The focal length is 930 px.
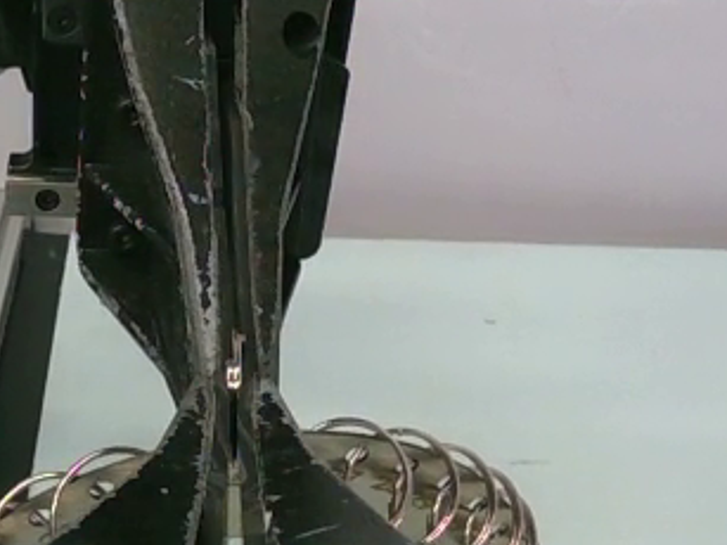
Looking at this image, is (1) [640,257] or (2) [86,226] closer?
(2) [86,226]

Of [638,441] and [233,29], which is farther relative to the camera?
[638,441]

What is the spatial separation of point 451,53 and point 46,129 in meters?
0.573

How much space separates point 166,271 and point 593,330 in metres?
0.591

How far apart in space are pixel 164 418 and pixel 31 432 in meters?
0.085

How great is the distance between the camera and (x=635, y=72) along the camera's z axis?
0.785 metres

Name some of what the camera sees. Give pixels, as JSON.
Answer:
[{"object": "keyring", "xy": [434, 475]}]

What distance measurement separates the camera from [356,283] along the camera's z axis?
2.412 feet

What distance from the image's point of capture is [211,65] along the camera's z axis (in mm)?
176

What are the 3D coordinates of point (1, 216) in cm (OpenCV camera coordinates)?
(-29.9, -4.6, 73.4)

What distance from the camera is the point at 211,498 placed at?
94 mm

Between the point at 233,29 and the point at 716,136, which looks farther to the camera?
the point at 716,136

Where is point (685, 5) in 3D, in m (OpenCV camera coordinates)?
(0.247, -0.206, 0.757)

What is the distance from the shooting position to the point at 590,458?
62.0cm

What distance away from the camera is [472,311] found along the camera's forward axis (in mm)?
728

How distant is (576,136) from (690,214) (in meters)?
0.147

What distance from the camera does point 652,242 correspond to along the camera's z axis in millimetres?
895

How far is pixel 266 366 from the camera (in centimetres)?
16.0
